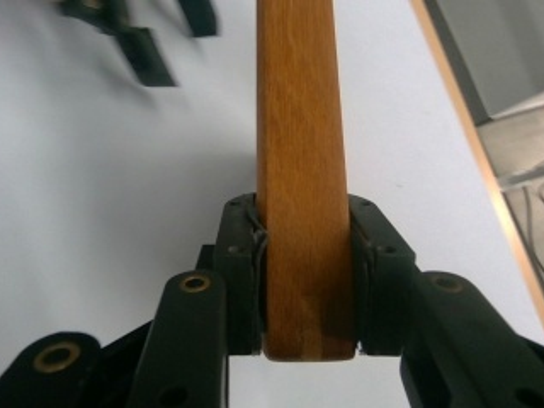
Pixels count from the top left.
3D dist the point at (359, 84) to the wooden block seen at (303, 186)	28 cm
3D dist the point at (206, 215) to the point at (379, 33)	28 cm
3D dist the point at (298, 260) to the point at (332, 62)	6 cm
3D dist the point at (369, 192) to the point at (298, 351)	25 cm
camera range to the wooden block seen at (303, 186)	9 cm
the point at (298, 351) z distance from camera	9 cm
